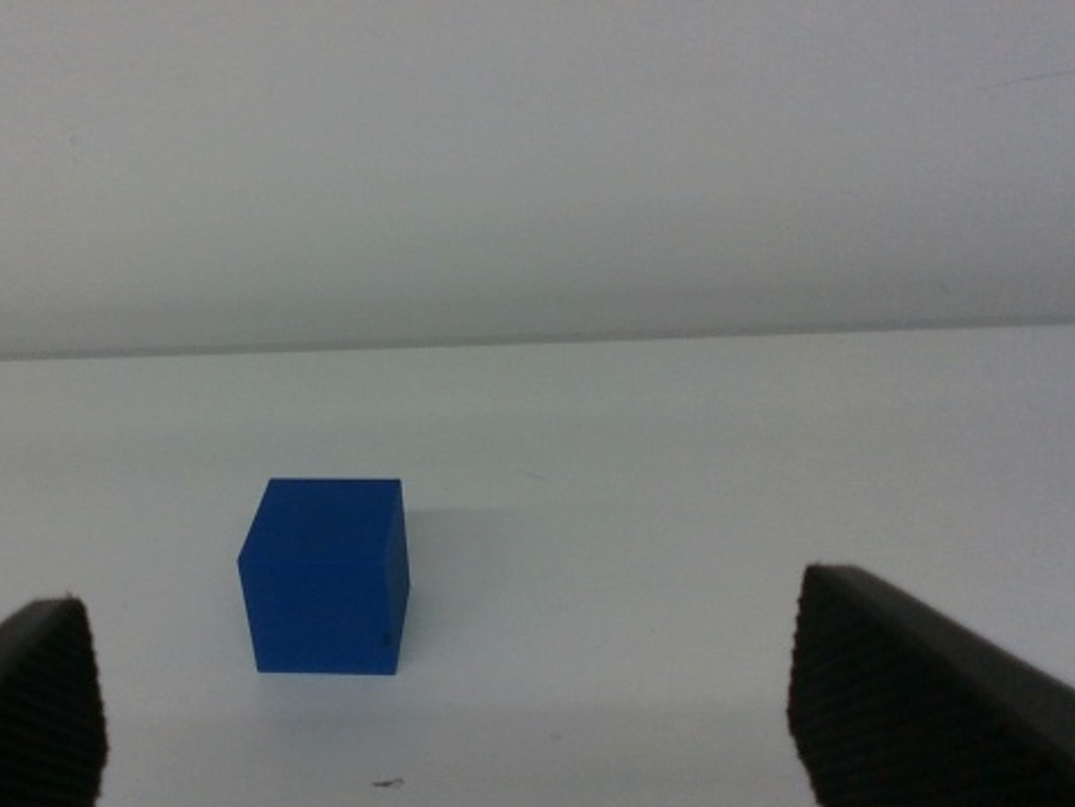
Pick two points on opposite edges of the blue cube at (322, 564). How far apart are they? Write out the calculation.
Actual size ~ 6.7 cm
Edges: (322, 480), (322, 671)
Apparent size = 671 - 480 = 191 px
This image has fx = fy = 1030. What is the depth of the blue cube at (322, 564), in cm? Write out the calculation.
Distance from the camera = focal length * actual size / apparent size = 1030 * 6.7 / 191 = 36.1 cm
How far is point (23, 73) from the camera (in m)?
0.583
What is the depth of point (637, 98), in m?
0.582
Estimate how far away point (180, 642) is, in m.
0.375
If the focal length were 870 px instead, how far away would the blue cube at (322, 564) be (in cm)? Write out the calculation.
Distance from the camera = focal length * actual size / apparent size = 870 * 6.7 / 191 = 30.5 cm
